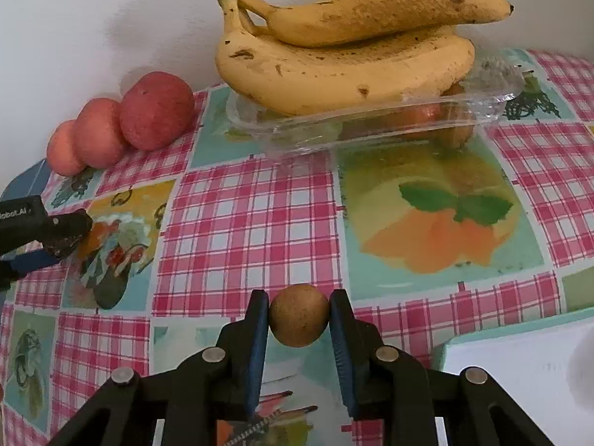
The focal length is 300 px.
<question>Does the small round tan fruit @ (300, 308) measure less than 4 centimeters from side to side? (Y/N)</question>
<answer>Y</answer>
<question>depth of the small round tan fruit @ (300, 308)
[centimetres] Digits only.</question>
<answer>11.2</answer>
